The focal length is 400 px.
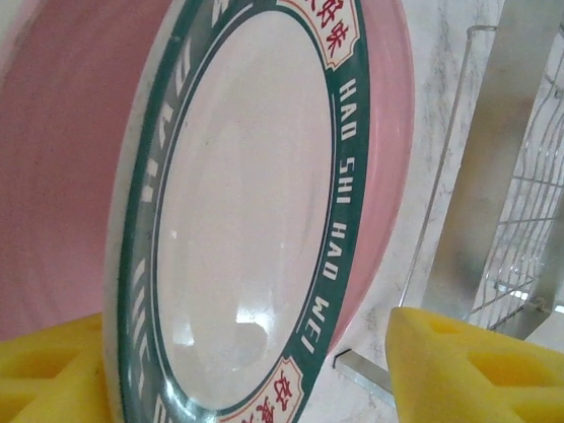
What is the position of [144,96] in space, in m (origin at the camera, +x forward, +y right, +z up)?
(0.055, -0.020, 0.016)

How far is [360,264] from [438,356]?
0.148 metres

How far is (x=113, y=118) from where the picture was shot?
0.415 ft

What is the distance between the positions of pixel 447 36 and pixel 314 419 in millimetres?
285

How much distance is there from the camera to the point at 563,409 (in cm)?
5.9

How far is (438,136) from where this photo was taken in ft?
0.997

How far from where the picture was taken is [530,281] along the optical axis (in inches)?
20.83

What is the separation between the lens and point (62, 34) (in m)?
0.110

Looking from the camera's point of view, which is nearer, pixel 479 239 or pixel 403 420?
pixel 403 420

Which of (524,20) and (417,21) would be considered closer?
(524,20)

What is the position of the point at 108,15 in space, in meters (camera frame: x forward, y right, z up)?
(0.117, -0.053, 0.060)

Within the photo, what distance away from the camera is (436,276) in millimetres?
253

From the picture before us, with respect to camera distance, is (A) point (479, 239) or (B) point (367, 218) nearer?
(B) point (367, 218)

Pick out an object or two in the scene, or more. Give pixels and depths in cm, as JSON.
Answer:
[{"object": "pink plate", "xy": [46, 164], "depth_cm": 11.7}]

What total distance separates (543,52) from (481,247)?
0.108 meters

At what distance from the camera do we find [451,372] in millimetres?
65

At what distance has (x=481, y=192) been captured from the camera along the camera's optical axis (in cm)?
23.2

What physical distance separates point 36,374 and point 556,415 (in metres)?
0.086
